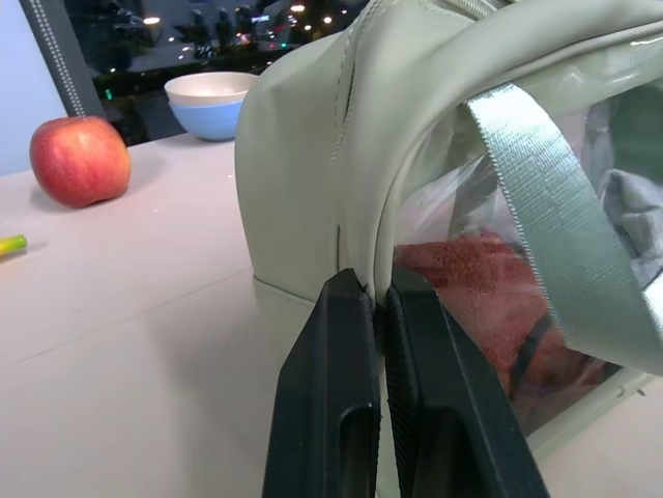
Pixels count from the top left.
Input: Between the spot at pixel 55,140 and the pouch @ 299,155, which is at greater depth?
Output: That's the spot at pixel 55,140.
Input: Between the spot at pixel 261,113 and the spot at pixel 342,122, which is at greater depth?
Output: That's the spot at pixel 261,113.
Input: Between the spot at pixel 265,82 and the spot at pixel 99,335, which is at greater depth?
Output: That's the spot at pixel 99,335.
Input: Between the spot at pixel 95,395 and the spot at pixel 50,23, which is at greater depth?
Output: That's the spot at pixel 50,23.
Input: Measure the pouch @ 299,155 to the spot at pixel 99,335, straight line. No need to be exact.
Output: About 22 cm.
